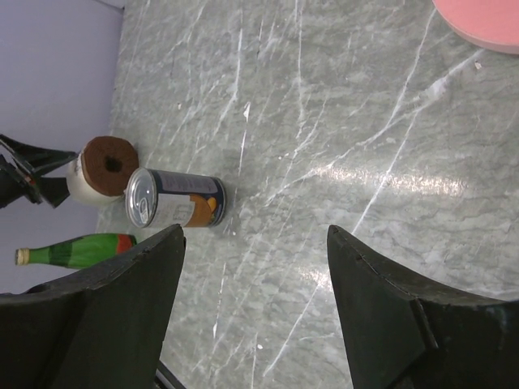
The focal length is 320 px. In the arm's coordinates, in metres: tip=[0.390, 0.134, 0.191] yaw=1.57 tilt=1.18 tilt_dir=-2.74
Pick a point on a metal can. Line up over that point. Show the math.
Metal can: at (163, 198)
Where the gripper would land: (403, 234)
Gap right in the image ≈ -0.232 m
Gap up in the image ≈ 0.042 m
Image right, in the arm's axes = (cos(yaw), sin(yaw)) = (cos(1.57), sin(1.57)) = (0.001, 1.000)
Image up, in the arm's axes = (-sin(yaw), cos(yaw)) = (-1.000, 0.001)
Move = gap right × image right + gap up × image up = -0.232 × (0.001, 1.000) + 0.042 × (-1.000, 0.001) = (-0.042, -0.232) m
New position = tip + move = (0.390, 0.134) + (-0.042, -0.232) = (0.348, -0.098) m
Distance to move = √((-0.042)² + (-0.232)²) = 0.236 m
Lined up to begin with (within 0.02 m)? 0.236 ≥ 0.02, so no
